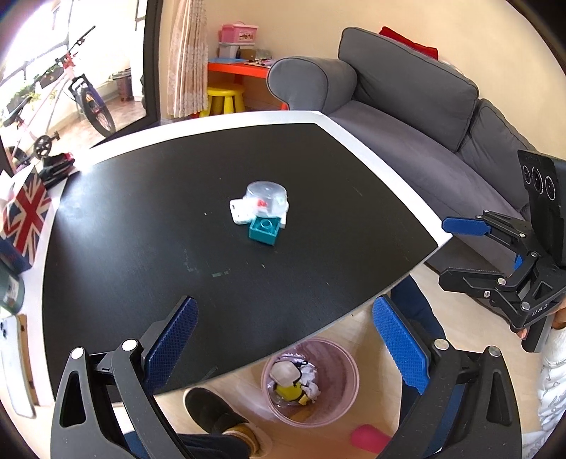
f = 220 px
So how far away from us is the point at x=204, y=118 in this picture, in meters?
~0.459 m.

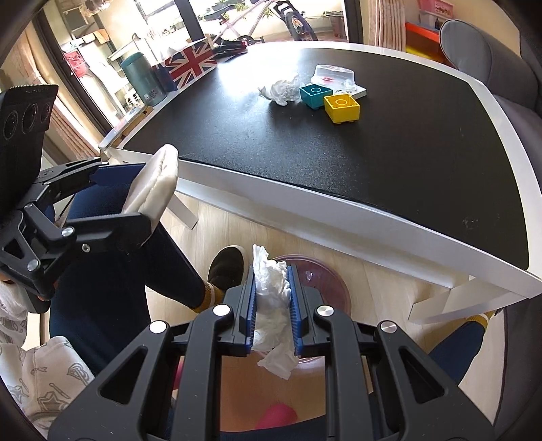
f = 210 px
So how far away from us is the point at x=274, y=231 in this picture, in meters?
~0.671 m.

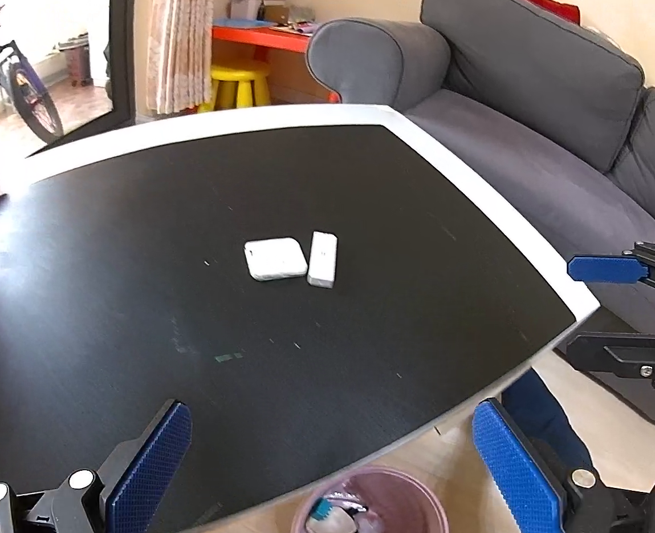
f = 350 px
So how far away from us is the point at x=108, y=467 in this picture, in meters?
~0.066 m.

